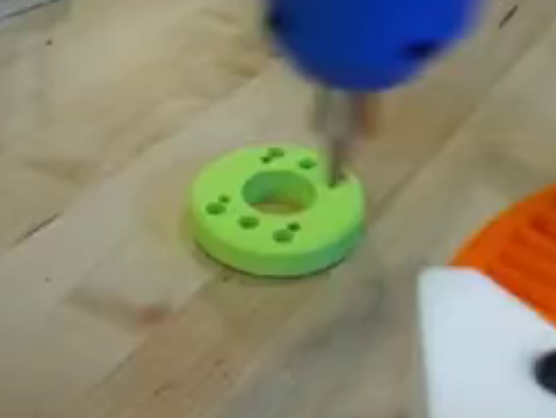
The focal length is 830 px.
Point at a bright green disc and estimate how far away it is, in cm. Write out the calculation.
Position in the image: (278, 223)
Edge pixels: (191, 211), (364, 211)
Span in the image = 364 − 191 = 173 px
Real span ≈ 8.5 cm
Distance from the camera = focal length × real span ÷ span in the image = 830 × 8.5 ÷ 173 = 40.8 cm
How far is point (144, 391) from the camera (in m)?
0.339
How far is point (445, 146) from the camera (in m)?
0.512
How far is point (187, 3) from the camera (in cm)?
62.7
